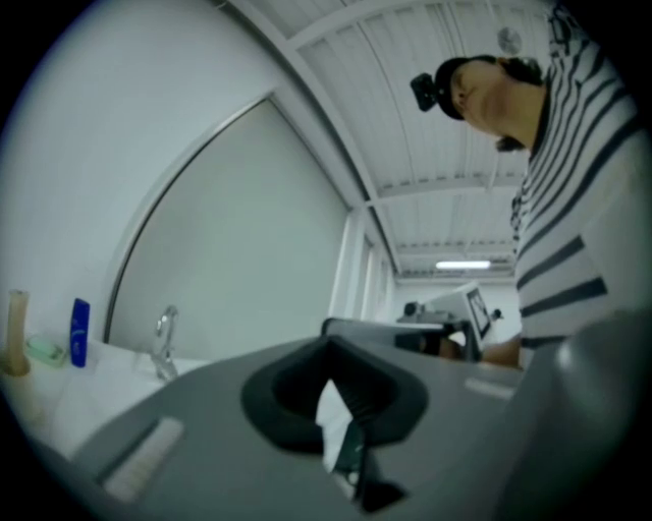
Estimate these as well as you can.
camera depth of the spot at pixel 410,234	104.7 inches
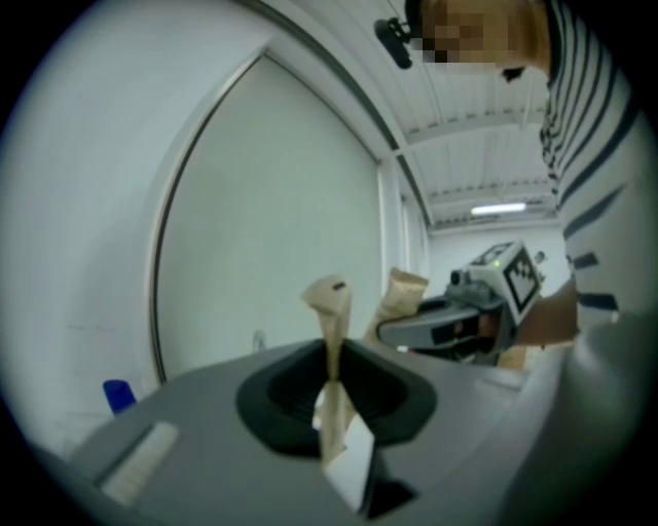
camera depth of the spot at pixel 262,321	20.0 inches
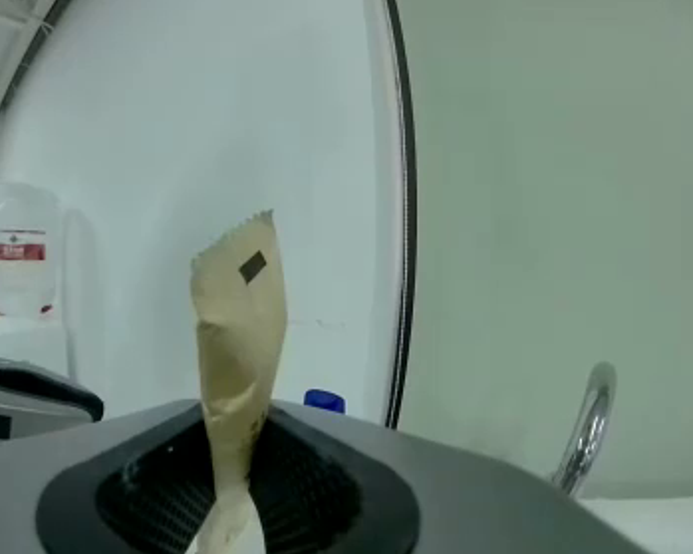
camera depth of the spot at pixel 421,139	20.1 inches
